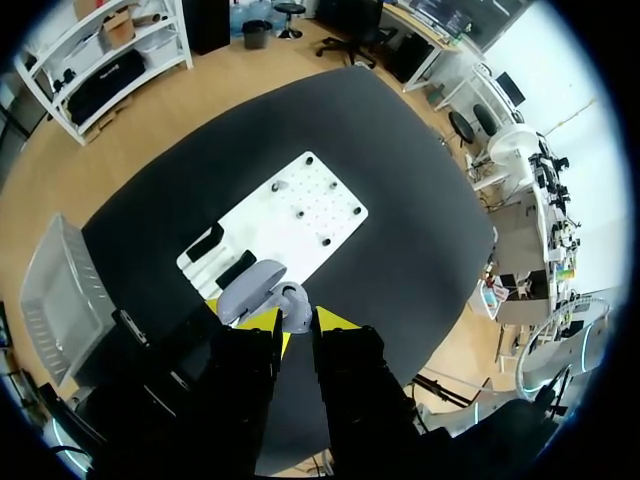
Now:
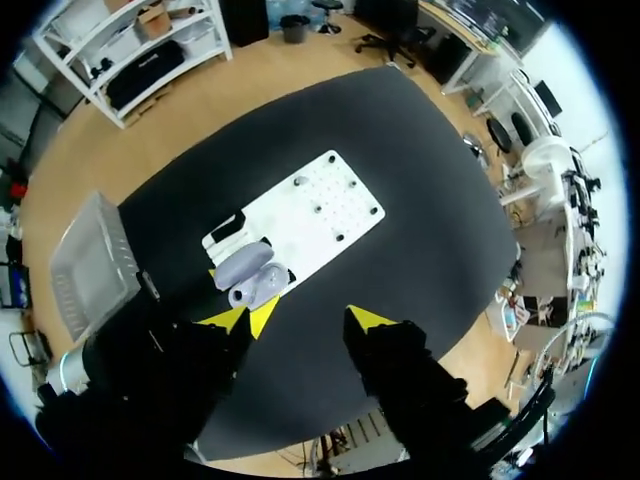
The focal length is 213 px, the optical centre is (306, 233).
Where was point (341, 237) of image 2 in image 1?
[327, 241]
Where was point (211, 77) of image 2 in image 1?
[171, 87]
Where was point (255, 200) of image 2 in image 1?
[231, 210]
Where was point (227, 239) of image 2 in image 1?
[205, 256]
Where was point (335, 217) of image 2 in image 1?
[318, 221]
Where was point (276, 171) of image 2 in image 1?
[251, 178]
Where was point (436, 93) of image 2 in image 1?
[399, 91]
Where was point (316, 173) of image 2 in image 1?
[294, 176]
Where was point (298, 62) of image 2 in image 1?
[258, 68]
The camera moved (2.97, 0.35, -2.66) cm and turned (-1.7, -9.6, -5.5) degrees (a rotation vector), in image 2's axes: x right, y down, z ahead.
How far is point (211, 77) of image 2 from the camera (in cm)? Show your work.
In image 1: (171, 87)
Lens distortion: too large to triangulate
Depth ≈ 126.9 cm
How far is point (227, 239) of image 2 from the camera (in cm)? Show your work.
In image 1: (205, 256)
Lens distortion: too large to triangulate
Depth ≈ 34.4 cm
